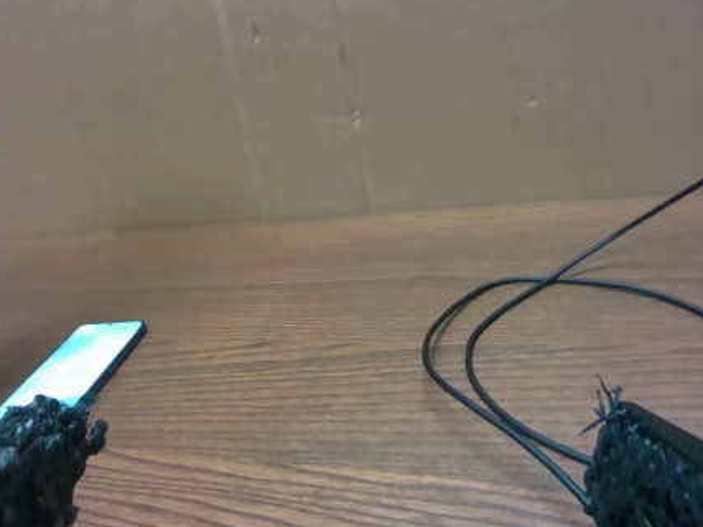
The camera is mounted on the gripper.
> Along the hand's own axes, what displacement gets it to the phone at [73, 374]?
9.0 in to the left, then 8.7 in down, then 11.0 in forward
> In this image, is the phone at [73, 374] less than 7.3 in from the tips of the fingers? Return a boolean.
false
